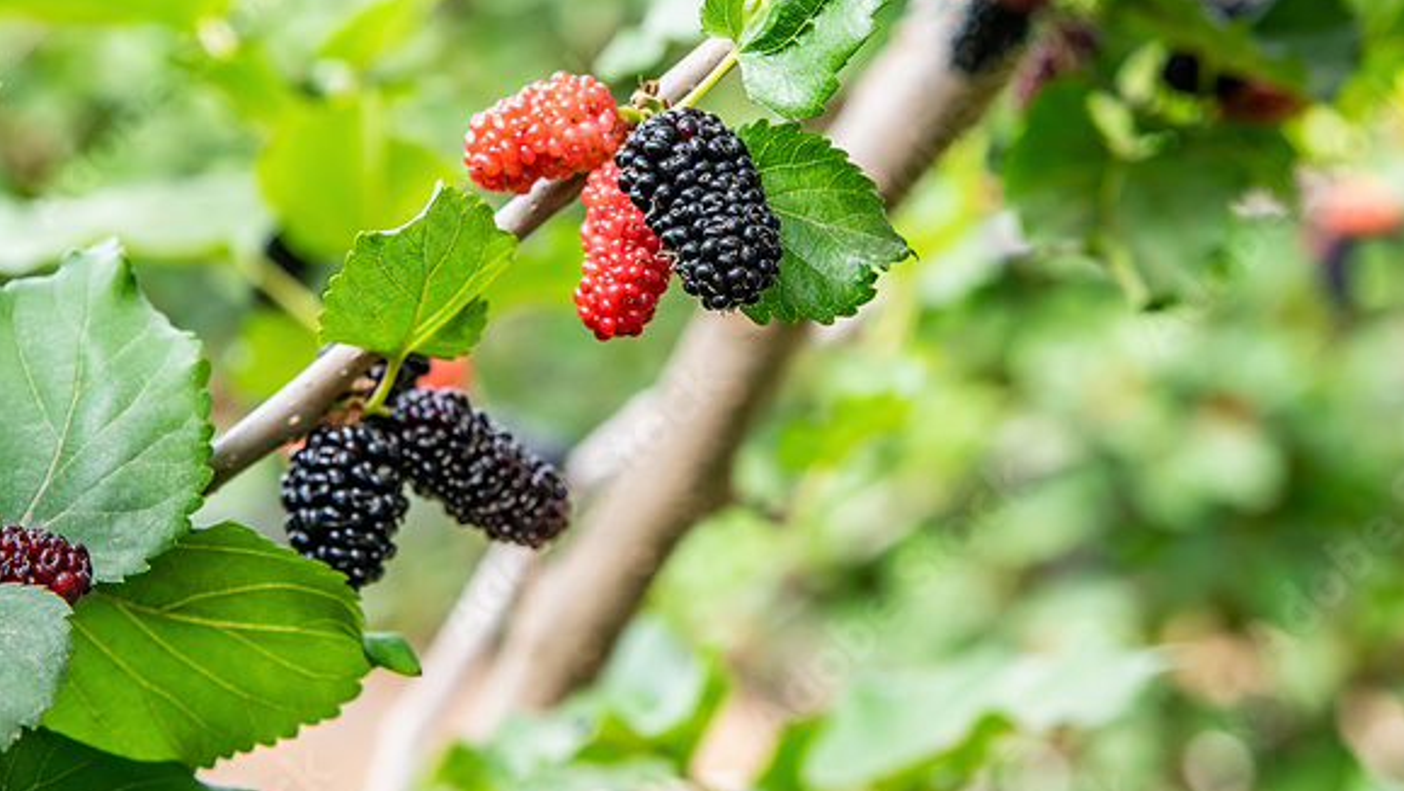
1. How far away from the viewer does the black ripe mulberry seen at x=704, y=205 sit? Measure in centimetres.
28.4
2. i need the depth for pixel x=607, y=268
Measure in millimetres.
292
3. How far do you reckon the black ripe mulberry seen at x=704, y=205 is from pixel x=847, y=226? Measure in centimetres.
1.9
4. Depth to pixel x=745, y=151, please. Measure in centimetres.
29.3
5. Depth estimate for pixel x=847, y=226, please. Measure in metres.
0.291
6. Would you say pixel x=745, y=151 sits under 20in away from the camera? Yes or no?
Yes.
